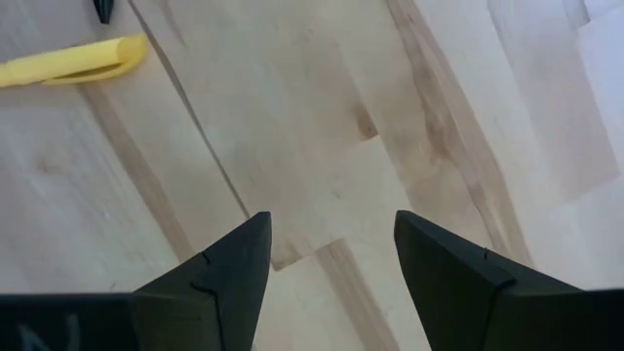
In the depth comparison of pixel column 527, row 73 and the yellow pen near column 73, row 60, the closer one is the yellow pen near column 73, row 60.
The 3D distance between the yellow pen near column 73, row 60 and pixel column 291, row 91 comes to 0.105 m.
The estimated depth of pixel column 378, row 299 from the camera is 0.191 m.
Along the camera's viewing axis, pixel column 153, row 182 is 0.168 m out.
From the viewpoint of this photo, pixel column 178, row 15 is 0.159 m away.
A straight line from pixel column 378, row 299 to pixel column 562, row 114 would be 0.158 m long.
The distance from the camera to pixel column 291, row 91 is 0.170 m.
